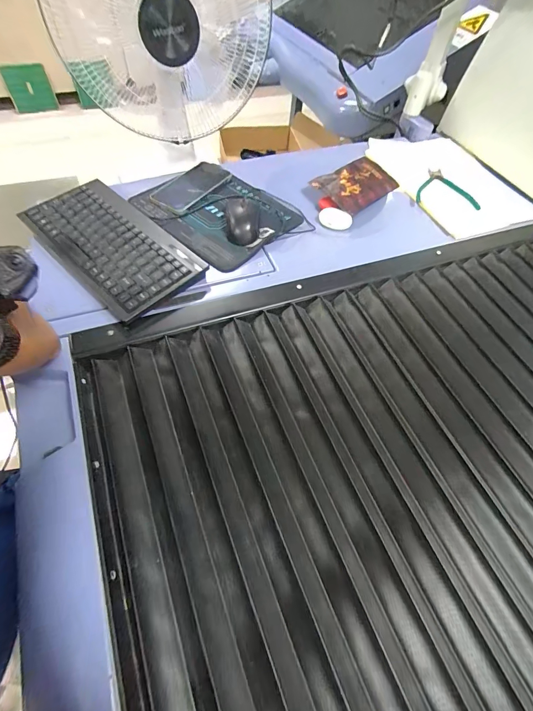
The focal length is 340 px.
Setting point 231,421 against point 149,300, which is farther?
point 149,300

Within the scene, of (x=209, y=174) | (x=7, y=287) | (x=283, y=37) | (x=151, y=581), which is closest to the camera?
(x=7, y=287)

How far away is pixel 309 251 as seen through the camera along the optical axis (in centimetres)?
57.3

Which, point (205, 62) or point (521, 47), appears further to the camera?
point (205, 62)

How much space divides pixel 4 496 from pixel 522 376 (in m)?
0.783

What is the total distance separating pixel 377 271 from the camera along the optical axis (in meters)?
0.568

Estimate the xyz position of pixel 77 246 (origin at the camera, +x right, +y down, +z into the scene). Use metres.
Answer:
(-0.279, -0.162, 0.499)

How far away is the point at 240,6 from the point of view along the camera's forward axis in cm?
109.3

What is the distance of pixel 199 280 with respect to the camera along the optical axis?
0.506 metres

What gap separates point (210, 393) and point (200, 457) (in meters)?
0.080

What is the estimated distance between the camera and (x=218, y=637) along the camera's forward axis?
293mm

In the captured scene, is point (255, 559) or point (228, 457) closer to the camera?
point (255, 559)

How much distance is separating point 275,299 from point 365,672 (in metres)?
0.427

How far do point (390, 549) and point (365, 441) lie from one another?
4.59 inches

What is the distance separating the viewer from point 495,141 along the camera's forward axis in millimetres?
830

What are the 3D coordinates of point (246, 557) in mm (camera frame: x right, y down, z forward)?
(-20, 202, 336)

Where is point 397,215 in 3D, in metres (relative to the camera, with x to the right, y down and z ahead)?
(0.256, -0.274, 0.660)

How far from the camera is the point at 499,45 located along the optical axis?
67.9 centimetres

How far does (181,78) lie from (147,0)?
0.497 feet

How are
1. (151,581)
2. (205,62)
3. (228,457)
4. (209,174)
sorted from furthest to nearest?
(205,62) → (209,174) → (228,457) → (151,581)

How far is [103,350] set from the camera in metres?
0.438

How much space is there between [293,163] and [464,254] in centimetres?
39.2

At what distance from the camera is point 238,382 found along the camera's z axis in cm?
43.9
